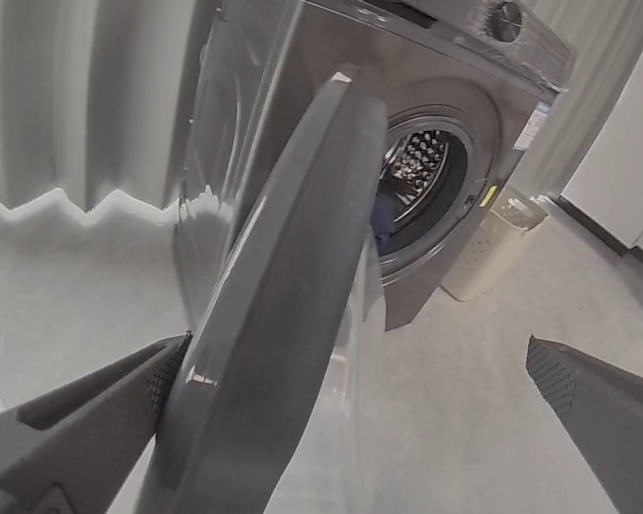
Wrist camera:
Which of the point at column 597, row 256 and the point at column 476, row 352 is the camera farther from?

The point at column 597, row 256 is the more distant one.

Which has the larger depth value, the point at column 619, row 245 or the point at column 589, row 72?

The point at column 619, row 245 is further away.

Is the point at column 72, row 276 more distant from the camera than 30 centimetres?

yes

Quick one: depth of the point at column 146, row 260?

88.3 centimetres, roughly.

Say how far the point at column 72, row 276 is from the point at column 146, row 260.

Close to 18.9 centimetres.

